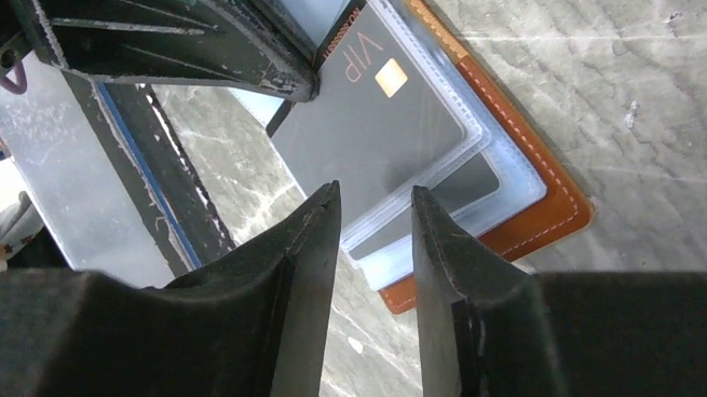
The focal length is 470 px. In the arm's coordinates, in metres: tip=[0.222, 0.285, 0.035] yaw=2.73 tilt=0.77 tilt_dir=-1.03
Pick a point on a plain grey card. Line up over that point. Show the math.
Plain grey card: at (375, 129)
Where the gripper would land: (400, 176)
Offset right in the image ≈ -0.010 m
Offset up in the image ≈ 0.014 m
Image right, in the arm's axes = (cos(yaw), sin(yaw)) = (cos(2.73), sin(2.73)) = (-0.916, 0.400)
Image up, in the arm's axes = (-sin(yaw), cos(yaw)) = (-0.400, -0.916)
Move = offset right × image right + offset up × image up = -0.010 × (-0.916, 0.400) + 0.014 × (-0.400, -0.916) = (0.004, -0.017) m
Goal = tip + move = (0.222, 0.285) + (0.004, -0.017) = (0.226, 0.268) m
Length of the move = √(0.004² + (-0.017)²) = 0.017 m
Lined up before the move (within 0.02 m)? 0.017 < 0.02, so yes
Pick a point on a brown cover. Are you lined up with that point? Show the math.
Brown cover: at (559, 214)
Where the gripper would land: (400, 176)
Offset right in the image ≈ 0.052 m
Offset up in the image ≈ 0.003 m
Image right, in the arm's axes = (cos(yaw), sin(yaw)) = (cos(2.73), sin(2.73)) = (-0.916, 0.400)
Image up, in the arm's axes = (-sin(yaw), cos(yaw)) = (-0.400, -0.916)
Move = offset right × image right + offset up × image up = 0.052 × (-0.916, 0.400) + 0.003 × (-0.400, -0.916) = (-0.049, 0.018) m
Goal = tip + move = (0.222, 0.285) + (-0.049, 0.018) = (0.173, 0.303) m
Length of the move = √((-0.049)² + 0.018²) = 0.052 m
Lined up (within 0.02 m)? 0.052 ≥ 0.02, so no
